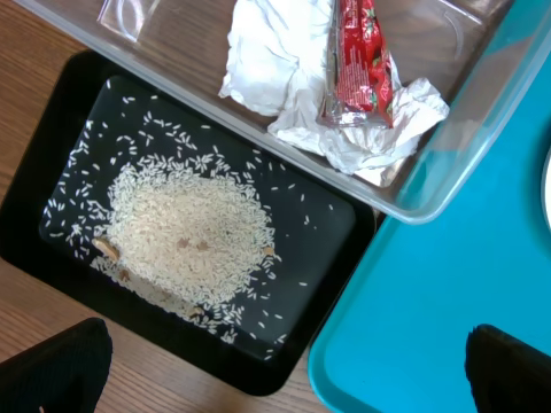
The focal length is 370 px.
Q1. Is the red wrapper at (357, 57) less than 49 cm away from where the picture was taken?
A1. Yes.

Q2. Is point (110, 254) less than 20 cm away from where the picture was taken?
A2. No.

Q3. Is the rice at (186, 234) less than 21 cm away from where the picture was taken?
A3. No.

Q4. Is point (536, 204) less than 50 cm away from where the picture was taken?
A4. Yes.

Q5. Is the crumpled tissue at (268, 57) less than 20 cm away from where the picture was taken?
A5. No.

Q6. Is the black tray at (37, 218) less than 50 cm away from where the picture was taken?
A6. Yes.

